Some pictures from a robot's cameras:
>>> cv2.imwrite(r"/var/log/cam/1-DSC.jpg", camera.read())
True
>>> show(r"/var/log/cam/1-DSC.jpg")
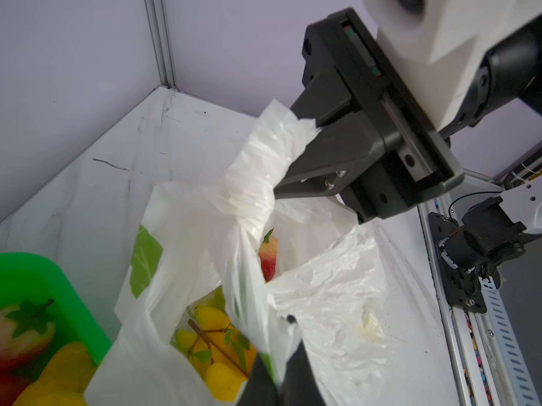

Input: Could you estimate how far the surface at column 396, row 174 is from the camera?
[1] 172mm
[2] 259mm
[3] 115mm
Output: 3
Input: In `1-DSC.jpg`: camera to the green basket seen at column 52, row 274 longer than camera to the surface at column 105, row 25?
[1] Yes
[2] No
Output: 2
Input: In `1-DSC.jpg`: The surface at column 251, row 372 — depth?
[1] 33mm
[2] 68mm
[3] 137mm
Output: 2
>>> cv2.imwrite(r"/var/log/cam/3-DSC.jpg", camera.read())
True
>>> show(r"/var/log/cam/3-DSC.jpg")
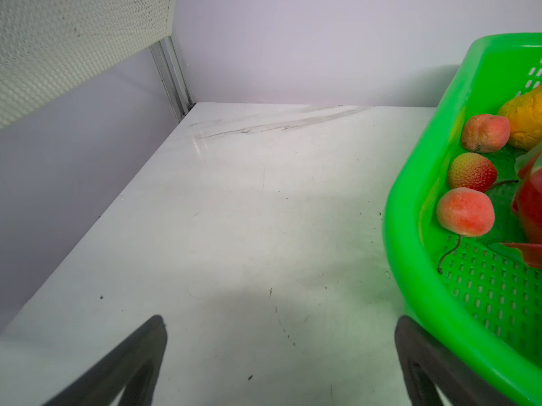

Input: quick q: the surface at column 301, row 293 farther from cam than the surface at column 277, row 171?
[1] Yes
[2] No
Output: 2
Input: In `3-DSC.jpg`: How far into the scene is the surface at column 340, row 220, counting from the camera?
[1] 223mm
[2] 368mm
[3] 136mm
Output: 1
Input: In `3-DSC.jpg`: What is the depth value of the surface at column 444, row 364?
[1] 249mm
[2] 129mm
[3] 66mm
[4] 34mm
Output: 3
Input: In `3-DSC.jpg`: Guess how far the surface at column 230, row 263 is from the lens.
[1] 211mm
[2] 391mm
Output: 1
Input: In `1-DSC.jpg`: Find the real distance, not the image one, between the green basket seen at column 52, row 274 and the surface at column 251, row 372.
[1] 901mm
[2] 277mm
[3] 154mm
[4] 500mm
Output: 2
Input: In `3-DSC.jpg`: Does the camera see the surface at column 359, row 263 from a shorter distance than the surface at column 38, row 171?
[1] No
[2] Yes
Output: 2
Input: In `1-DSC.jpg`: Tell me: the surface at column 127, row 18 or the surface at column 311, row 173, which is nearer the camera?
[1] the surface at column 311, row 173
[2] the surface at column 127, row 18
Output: 1
